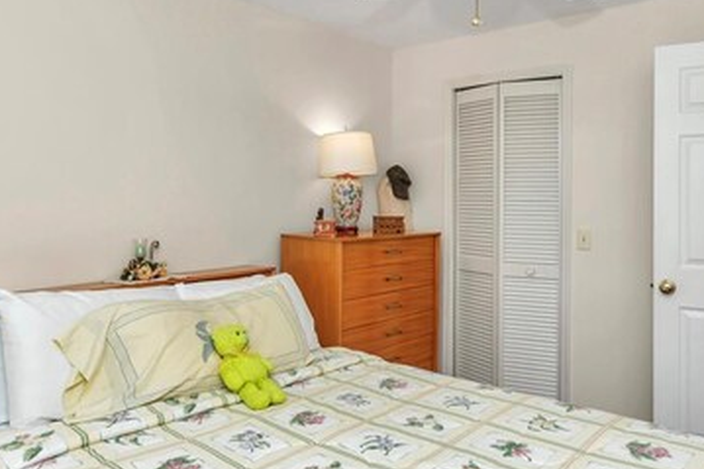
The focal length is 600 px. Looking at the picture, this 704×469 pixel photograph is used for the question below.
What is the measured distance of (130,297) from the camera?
2332 mm

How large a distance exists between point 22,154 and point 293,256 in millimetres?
1462

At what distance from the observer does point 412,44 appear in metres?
4.05

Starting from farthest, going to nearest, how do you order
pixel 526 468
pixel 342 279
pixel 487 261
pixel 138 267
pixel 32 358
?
1. pixel 487 261
2. pixel 342 279
3. pixel 138 267
4. pixel 32 358
5. pixel 526 468

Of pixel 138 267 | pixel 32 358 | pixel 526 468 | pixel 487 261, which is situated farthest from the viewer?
pixel 487 261

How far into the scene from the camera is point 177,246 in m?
2.99

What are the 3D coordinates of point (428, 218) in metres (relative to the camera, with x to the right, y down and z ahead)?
(0.54, -0.12, 4.13)

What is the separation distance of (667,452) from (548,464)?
0.38m

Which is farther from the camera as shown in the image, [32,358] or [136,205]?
[136,205]

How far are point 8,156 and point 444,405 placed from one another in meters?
1.93

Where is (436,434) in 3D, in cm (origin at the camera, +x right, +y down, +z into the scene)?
(27, 62, 193)

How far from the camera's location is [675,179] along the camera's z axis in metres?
2.74

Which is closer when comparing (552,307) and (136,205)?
(136,205)

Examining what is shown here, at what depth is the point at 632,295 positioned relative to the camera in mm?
3249

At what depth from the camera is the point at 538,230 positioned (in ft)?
11.9

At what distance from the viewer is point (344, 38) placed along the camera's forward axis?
3.82 meters

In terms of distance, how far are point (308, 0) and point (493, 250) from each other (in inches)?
74.8

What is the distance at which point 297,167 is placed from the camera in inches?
141

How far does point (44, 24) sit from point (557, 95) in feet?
8.86

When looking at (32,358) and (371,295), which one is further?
(371,295)

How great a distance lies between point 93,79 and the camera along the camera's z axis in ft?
8.68

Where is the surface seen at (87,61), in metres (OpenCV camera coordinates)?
(-1.14, -0.76, 2.62)

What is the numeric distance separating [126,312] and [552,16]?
109 inches
